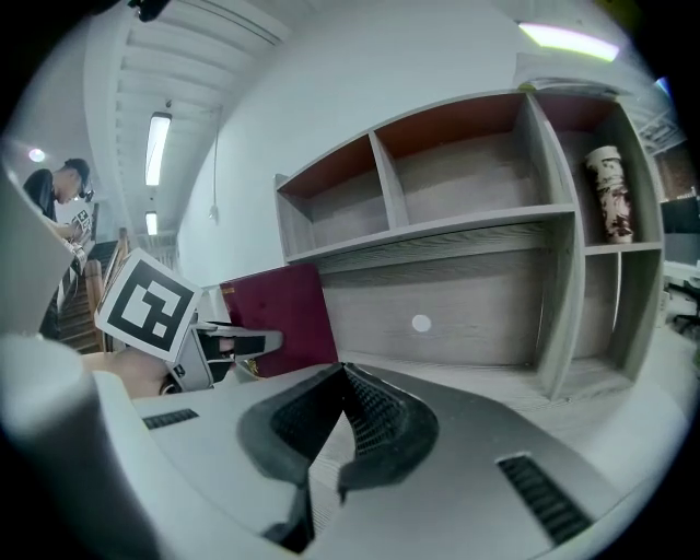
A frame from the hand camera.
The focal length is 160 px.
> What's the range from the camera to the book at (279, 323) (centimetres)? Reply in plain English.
The depth of the book at (279, 323) is 20.1 centimetres.
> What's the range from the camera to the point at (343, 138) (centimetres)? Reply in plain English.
The depth of the point at (343, 138) is 40.9 centimetres.
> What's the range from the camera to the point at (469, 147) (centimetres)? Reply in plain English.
The depth of the point at (469, 147) is 25.6 centimetres.
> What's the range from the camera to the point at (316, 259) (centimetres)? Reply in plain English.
The depth of the point at (316, 259) is 51.7 centimetres.
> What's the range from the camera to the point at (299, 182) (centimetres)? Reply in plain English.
The depth of the point at (299, 182) is 39.4 centimetres.
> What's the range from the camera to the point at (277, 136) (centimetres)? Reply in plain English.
The depth of the point at (277, 136) is 54.6 centimetres.
